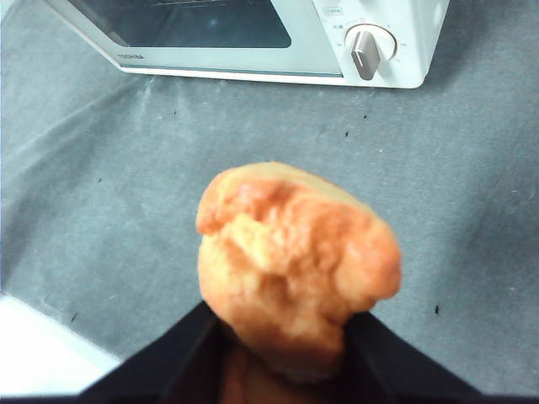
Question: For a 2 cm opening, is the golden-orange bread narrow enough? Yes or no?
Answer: No.

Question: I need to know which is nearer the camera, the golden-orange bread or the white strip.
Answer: golden-orange bread

